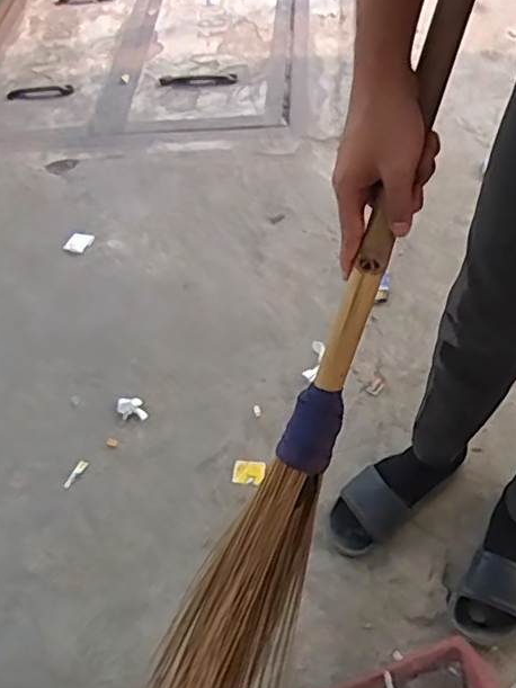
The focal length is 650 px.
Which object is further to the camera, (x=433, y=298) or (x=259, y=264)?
(x=259, y=264)

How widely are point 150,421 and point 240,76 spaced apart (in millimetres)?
1129

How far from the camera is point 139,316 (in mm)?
1419

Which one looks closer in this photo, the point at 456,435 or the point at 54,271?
the point at 456,435

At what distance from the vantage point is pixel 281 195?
5.191ft

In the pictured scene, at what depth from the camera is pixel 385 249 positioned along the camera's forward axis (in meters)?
0.529

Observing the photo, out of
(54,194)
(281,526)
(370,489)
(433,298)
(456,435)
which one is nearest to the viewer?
(281,526)

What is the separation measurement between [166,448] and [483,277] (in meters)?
0.732

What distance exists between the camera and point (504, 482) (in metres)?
1.093

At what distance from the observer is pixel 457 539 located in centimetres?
105.0

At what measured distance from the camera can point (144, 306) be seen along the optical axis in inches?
56.52

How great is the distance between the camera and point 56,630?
1071 millimetres

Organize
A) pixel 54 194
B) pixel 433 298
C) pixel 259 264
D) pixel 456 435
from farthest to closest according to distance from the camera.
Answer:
pixel 54 194 > pixel 259 264 > pixel 433 298 > pixel 456 435

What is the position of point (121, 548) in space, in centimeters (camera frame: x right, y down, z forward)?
(-21.6, 33.6, 112.2)

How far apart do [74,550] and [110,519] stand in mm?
71

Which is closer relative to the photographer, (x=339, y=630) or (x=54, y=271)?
(x=339, y=630)

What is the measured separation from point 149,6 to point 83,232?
40.46 inches

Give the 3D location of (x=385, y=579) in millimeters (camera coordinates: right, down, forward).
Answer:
(210, 377, 1039)

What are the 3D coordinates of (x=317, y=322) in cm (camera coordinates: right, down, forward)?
(12.8, -4.5, 133.4)

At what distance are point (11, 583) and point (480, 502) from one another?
0.776 metres

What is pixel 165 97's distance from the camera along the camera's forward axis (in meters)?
1.885

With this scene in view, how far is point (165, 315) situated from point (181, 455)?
0.332 metres

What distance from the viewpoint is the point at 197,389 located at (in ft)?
4.233
